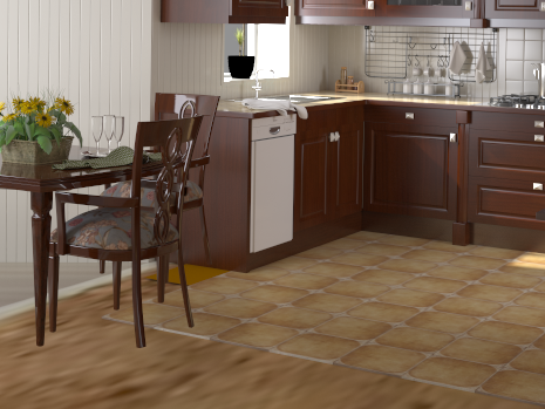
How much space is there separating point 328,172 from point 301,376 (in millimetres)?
2243

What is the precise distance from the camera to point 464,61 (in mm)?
6466

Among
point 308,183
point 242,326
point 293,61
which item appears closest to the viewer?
point 242,326

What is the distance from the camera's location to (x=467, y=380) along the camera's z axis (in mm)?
3794

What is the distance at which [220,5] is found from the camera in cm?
523

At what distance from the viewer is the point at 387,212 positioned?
627 cm

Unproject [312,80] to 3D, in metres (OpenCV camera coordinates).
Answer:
(0.26, -0.82, 6.84)

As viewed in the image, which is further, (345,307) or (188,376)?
(345,307)

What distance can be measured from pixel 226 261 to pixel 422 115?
1.52 meters

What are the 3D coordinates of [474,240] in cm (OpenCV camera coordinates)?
(117, 21, 602)

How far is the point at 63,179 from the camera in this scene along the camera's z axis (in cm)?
343

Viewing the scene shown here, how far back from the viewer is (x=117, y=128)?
12.8 feet

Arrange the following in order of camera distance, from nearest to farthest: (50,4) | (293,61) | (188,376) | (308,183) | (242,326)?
1. (188,376)
2. (242,326)
3. (50,4)
4. (308,183)
5. (293,61)

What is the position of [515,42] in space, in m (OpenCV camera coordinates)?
(1.50, -0.99, 6.27)

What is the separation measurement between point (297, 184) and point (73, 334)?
1.72 meters

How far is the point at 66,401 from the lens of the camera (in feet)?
11.9

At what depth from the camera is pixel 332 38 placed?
696 centimetres

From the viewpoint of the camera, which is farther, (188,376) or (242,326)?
(242,326)

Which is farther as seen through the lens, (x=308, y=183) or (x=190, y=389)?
(x=308, y=183)

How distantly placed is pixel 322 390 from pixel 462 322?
39.5 inches

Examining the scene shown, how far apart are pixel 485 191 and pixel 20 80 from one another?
2.63m

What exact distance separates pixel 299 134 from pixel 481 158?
109 centimetres

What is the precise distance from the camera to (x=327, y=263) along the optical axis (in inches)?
219
